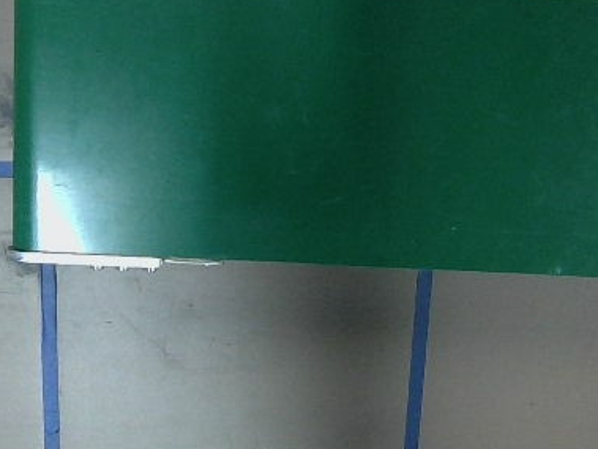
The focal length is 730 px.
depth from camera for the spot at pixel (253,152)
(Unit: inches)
15.2 in.

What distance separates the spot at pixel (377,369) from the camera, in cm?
48.9 cm.

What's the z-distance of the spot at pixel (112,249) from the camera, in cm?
37.9 cm.

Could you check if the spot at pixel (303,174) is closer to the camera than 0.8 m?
Yes.

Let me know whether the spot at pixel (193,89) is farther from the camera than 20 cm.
Yes.

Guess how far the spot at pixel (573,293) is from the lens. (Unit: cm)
50.2 cm.

